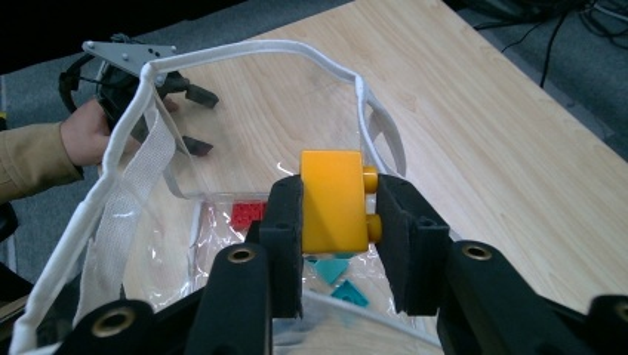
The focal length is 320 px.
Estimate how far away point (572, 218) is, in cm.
36.7
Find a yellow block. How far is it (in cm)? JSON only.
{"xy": [335, 200], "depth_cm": 9.9}
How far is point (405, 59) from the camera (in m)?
0.49
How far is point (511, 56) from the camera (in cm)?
138.4
